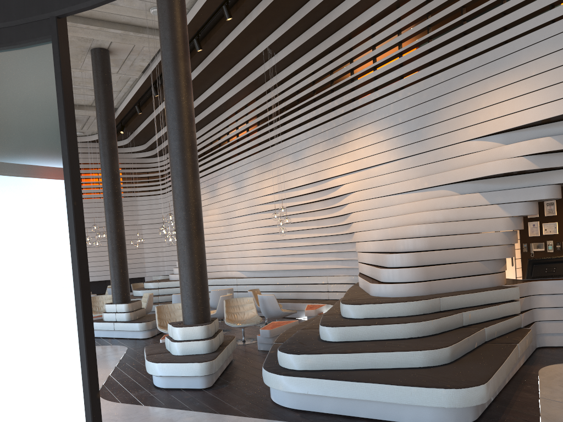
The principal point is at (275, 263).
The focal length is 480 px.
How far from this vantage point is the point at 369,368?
4719 millimetres

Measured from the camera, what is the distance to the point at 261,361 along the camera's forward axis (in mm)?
7025

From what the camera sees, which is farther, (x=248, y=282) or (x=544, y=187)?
(x=248, y=282)

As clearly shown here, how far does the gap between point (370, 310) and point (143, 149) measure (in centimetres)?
1444

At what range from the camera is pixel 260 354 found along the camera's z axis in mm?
7541

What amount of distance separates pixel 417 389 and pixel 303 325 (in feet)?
12.1

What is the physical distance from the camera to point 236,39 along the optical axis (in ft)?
31.3

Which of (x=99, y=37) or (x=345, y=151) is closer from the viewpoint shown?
(x=345, y=151)

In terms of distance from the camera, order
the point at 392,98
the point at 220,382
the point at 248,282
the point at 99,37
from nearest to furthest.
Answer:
the point at 220,382 < the point at 392,98 < the point at 99,37 < the point at 248,282

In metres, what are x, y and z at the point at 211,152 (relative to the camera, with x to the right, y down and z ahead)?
(-1.87, -3.22, 14.06)

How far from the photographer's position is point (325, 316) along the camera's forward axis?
599 centimetres

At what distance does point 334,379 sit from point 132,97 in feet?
36.4

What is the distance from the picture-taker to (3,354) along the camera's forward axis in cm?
174

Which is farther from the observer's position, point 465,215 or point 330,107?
point 330,107

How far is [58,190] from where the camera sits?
1.67m

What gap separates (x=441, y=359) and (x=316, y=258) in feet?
20.7

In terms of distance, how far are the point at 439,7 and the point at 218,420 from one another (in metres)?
6.32

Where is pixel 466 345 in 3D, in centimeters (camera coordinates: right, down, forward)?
(197, 85, 502)

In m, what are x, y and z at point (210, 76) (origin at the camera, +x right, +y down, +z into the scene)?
(-1.53, -4.41, 11.39)

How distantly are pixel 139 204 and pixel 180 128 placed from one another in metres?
12.6

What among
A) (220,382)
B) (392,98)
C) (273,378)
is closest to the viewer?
(273,378)

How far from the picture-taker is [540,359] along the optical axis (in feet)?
19.8

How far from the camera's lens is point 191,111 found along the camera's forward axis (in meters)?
6.32
